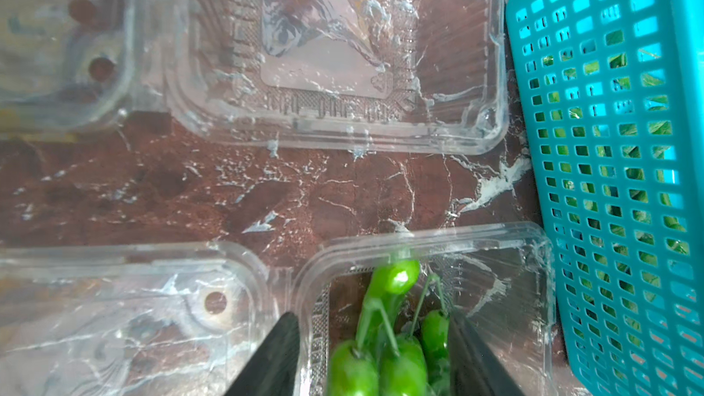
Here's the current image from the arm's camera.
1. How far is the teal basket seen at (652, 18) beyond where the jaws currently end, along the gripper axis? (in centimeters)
Approximately 7.6 centimetres.
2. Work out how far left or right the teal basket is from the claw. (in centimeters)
Approximately 12.1 centimetres to the right.
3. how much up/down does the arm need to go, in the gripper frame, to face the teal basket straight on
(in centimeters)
That's 8.0 centimetres up, gripper frame.
